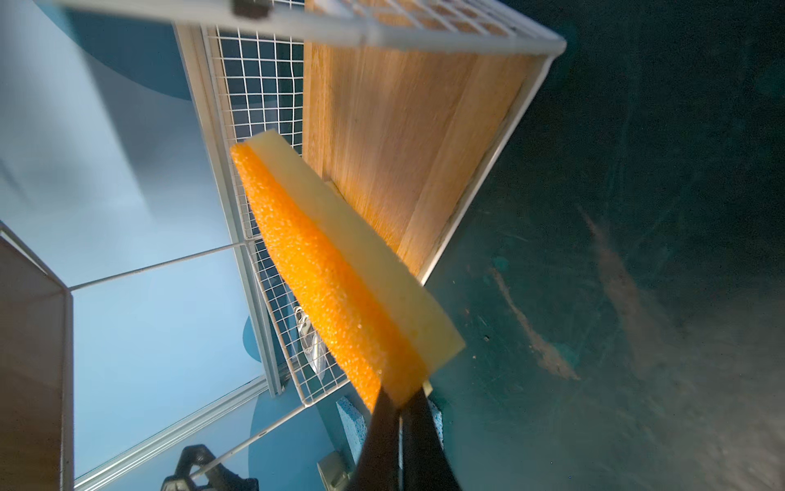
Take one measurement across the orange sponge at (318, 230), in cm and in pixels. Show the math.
Real span ≈ 10.8 cm
Endpoints: (254, 136), (422, 383)
Apparent span = √((422 - 254)² + (383 - 136)²) = 299 px
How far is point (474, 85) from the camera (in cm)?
11.7
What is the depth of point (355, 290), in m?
0.084
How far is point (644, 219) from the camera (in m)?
0.090
